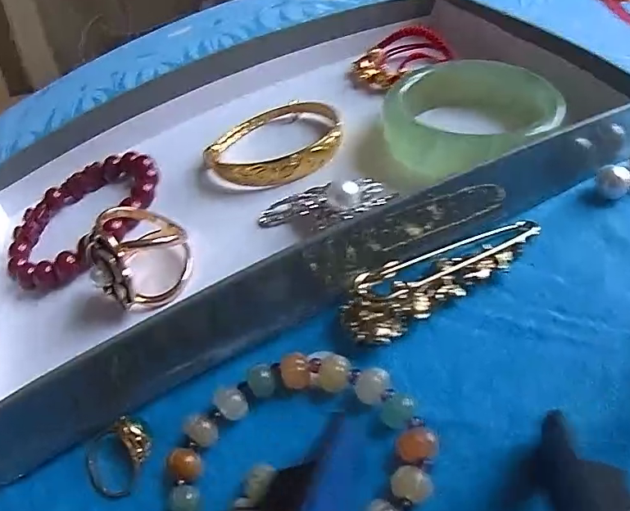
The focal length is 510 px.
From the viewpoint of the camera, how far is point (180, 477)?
0.125 meters

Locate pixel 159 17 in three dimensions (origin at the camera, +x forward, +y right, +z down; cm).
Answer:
(102.6, -38.1, -53.3)

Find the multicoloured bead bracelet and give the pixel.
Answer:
[303,445]

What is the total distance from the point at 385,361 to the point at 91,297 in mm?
117

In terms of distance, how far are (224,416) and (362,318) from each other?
0.160 ft

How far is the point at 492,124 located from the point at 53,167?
0.225 meters

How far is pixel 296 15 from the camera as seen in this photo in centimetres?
37.8

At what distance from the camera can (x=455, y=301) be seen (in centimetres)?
14.9

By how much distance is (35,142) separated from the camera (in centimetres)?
24.0

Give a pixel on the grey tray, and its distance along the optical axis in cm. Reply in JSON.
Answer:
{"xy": [287, 290], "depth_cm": 14.3}

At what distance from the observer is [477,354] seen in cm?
13.4

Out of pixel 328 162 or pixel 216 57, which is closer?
pixel 328 162

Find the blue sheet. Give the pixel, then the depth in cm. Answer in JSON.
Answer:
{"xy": [614, 339], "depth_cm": 12.6}

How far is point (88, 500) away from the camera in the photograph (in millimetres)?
128

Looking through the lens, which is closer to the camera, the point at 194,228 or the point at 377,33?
the point at 194,228

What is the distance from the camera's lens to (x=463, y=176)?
14.6cm

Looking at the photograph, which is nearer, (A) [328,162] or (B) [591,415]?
(B) [591,415]

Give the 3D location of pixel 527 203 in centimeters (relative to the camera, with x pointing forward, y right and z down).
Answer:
(16.8, 7.4, -2.0)

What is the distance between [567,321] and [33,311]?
0.200 m

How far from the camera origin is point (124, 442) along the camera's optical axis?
0.132m
